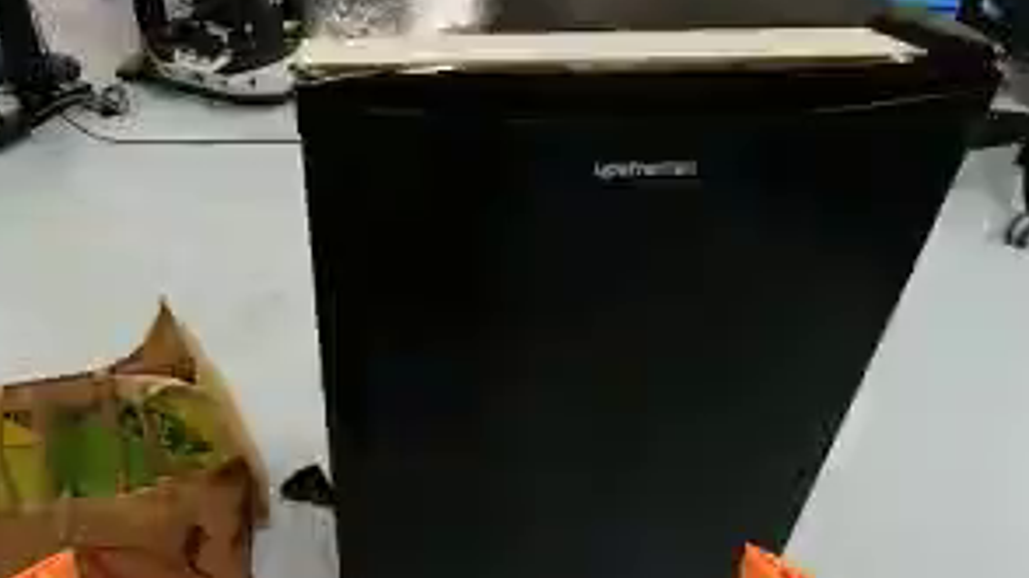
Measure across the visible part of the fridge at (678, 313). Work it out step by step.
True span ≈ 45.4 cm
Opposite edges: (316, 313), (894, 313)
Span in the image = 894 - 316 = 578 px
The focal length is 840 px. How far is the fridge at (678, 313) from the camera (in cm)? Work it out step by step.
Depth = focal length · true span / span in the image = 840 · 45.4 / 578 = 66.0 cm
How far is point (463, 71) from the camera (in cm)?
54.2
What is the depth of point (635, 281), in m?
0.62
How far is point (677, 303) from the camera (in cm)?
64.0
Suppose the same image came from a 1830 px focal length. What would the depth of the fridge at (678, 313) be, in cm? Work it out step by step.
Depth = focal length · true span / span in the image = 1830 · 45.4 / 578 = 143.7 cm
